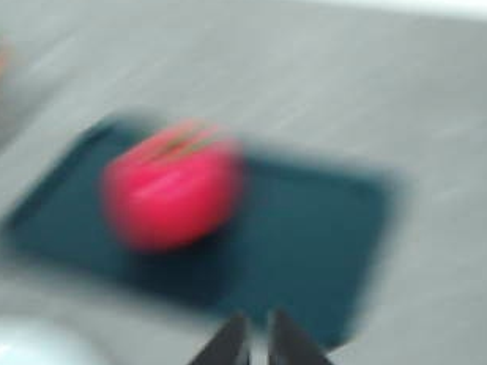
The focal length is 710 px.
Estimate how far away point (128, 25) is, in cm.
73.8
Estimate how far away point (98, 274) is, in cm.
47.9
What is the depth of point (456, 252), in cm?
48.4
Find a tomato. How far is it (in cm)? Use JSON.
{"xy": [171, 189], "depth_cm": 44.9}
